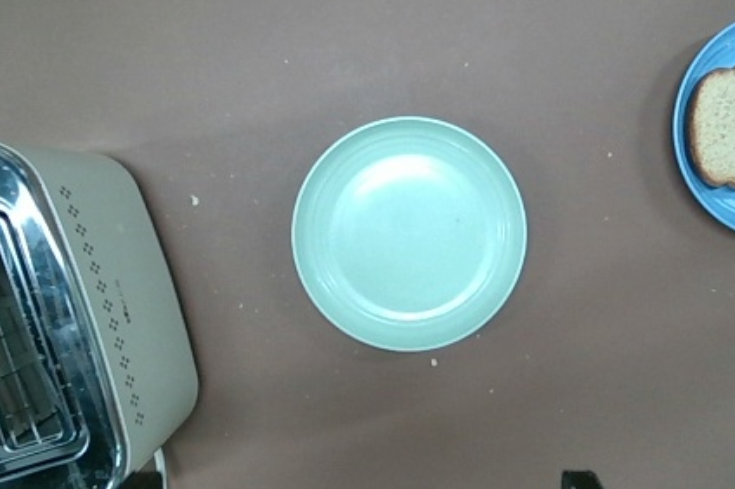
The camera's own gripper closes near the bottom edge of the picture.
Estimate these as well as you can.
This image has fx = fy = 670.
Right now, the green plate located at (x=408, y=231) is 0.427m from the gripper tips.
Seen from the hand camera, aiming at the toaster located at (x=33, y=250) calls for a shift up.
To line up with the toaster, the gripper must shift left.
Ignoring sideways offset, the toaster is ahead of the fingertips along the tool axis by 0.246m.
